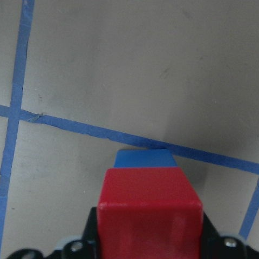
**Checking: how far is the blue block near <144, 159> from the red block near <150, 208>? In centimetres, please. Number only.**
8

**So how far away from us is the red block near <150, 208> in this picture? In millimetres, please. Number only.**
118

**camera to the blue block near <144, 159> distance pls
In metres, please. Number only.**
0.20

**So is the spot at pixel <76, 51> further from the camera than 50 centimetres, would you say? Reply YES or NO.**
NO

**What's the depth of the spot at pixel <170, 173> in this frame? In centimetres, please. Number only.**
15

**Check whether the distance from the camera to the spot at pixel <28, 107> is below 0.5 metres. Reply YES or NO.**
YES

